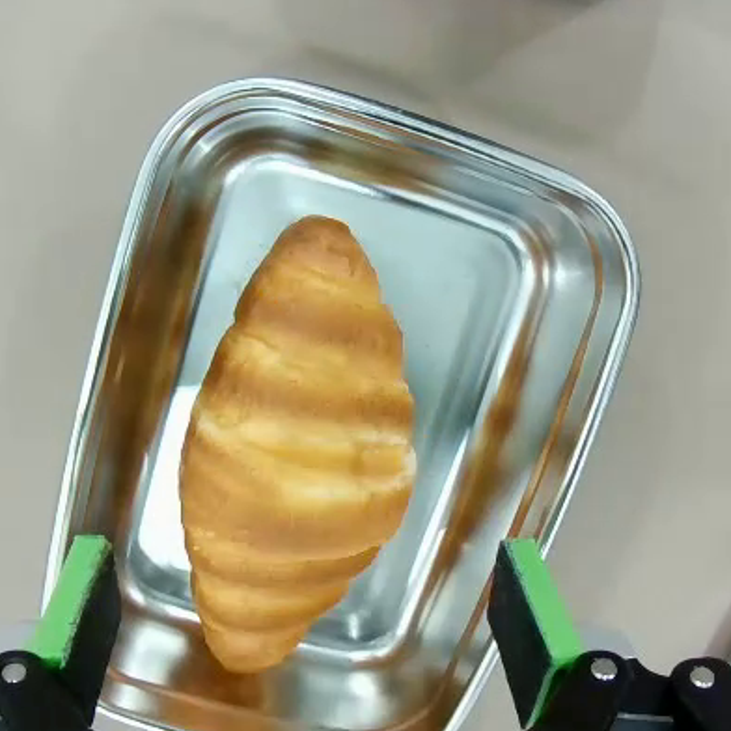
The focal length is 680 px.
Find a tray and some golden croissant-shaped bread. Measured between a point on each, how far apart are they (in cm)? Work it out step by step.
Tray: at (508, 271), depth ≈ 20.8 cm
Golden croissant-shaped bread: at (295, 454), depth ≈ 17.8 cm
Difference in the image plane ≈ 8.4 cm
Depth difference = 20.8 − 17.8 = 3.0 cm
Distance = √(difference in the image plane² + depth difference²) = √(8.4² + 3.0²) = 8.9 cm
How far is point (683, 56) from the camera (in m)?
0.198
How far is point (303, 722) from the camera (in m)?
0.195
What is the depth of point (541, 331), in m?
0.197
